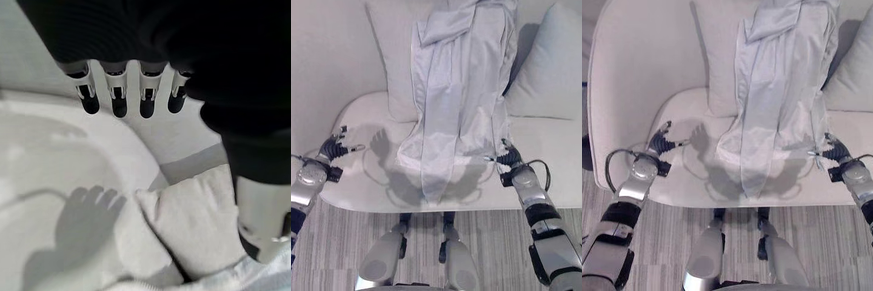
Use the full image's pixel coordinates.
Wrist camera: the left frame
- viewer distance to the surface at (85,138) (mm): 320
- the surface at (11,195) depth estimate (mm): 216
- the surface at (222,154) depth (from camera) (mm): 435
- range to the surface at (181,208) (mm): 324
- camera range gap the surface at (64,124) over the surface at (47,168) (mm): 48
- range the surface at (17,88) to the surface at (181,208) (mm): 313
- camera depth of the surface at (17,88) (mm): 276
- true distance the surface at (64,124) to the surface at (11,195) (mm): 129
